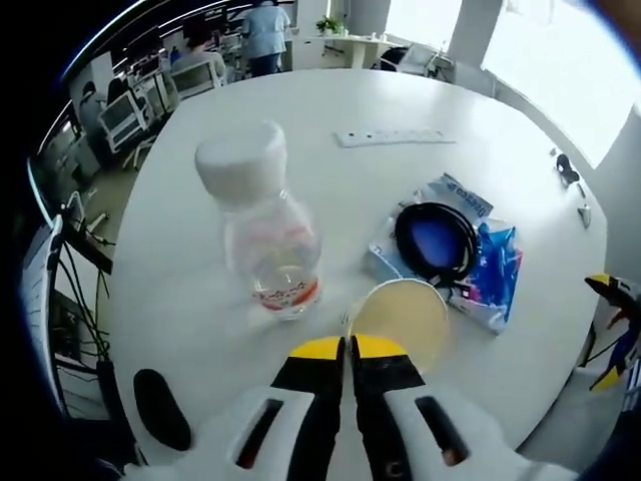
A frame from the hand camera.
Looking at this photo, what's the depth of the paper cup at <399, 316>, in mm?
115 millimeters

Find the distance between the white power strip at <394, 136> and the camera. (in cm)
37.4 centimeters

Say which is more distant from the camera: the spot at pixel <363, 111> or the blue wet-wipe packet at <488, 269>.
The spot at pixel <363, 111>

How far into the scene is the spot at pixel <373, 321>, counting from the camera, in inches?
4.4 inches

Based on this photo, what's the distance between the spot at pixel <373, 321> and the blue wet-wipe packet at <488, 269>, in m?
0.201 meters

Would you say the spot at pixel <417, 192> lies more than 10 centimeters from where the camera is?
Yes

